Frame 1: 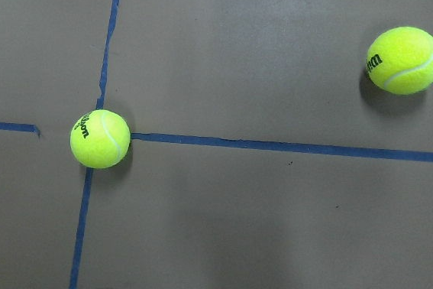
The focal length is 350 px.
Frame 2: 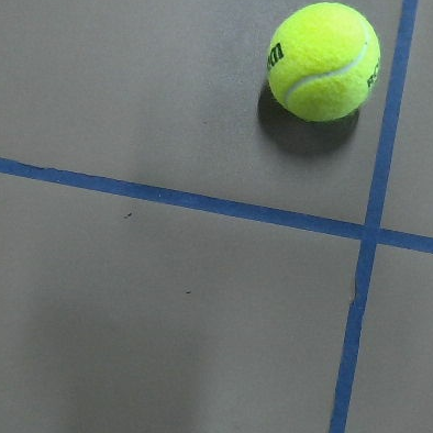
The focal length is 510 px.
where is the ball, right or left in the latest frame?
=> right
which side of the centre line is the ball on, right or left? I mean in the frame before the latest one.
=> left
